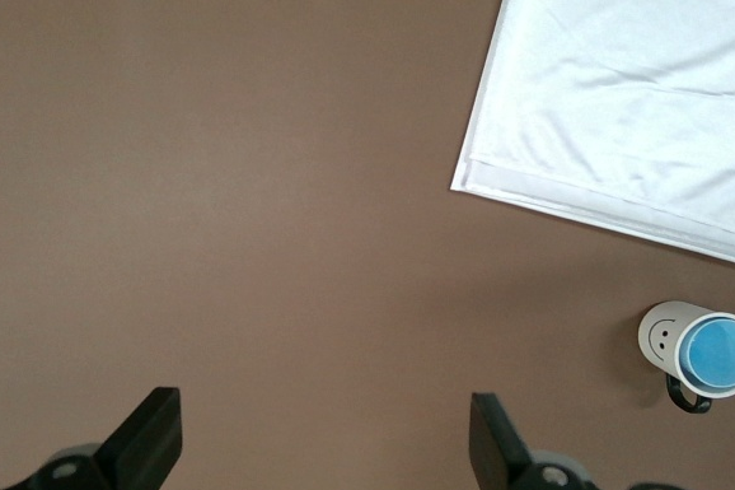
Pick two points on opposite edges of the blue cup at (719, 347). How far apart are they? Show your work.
Physical size ≈ 7.9 cm
Endpoints: (719, 317), (719, 390)
Apparent size = 390 - 317 = 73 px
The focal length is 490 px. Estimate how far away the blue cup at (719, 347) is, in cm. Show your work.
Distance from the camera = focal length * physical size / apparent size = 490 * 7.9 / 73 = 53.0 cm
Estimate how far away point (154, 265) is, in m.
0.632
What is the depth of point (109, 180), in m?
0.627
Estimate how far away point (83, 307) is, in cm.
63.8
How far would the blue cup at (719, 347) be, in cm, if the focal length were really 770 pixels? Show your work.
Distance from the camera = focal length * physical size / apparent size = 770 * 7.9 / 73 = 83.3 cm
